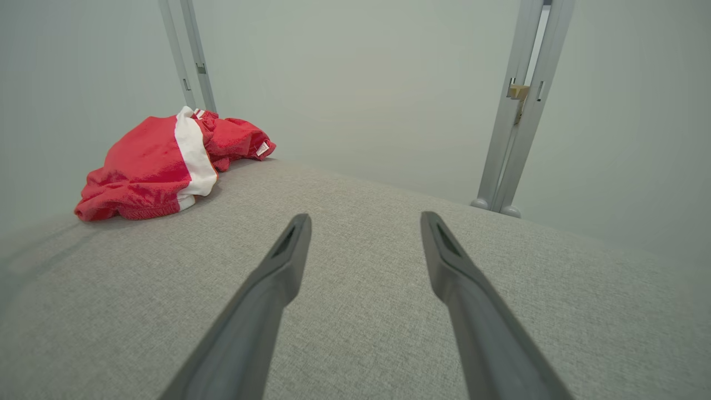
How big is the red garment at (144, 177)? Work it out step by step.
Physical size ≈ 28.1 cm
Endpoints: (80, 218), (236, 119)
Size in pixels = √((236 − 80)² + (218 − 119)²) = 185 px
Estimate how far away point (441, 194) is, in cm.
69.1
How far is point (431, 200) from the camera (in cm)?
38.0
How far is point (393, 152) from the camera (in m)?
0.72
